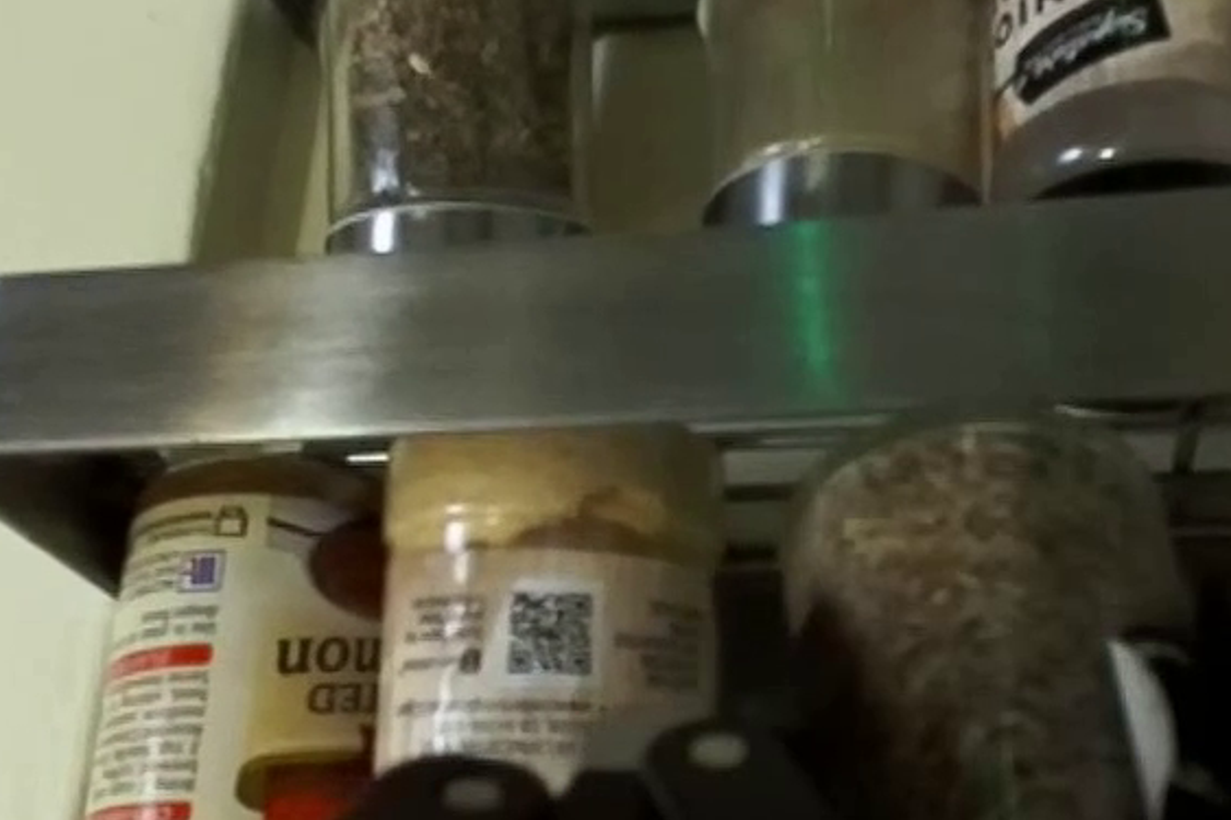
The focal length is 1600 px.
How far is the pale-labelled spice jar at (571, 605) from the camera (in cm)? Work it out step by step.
Physical size ≈ 3.9 cm
Edge pixels: (387, 599), (713, 611)
Size in the image = √((713 - 387)² + (611 - 599)²) = 326 px
Depth = focal length · physical size / size in the image = 1600 · 3.9 / 326 = 19.1 cm
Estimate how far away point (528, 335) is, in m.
0.18
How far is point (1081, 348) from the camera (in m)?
0.17
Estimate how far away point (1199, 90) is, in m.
0.22
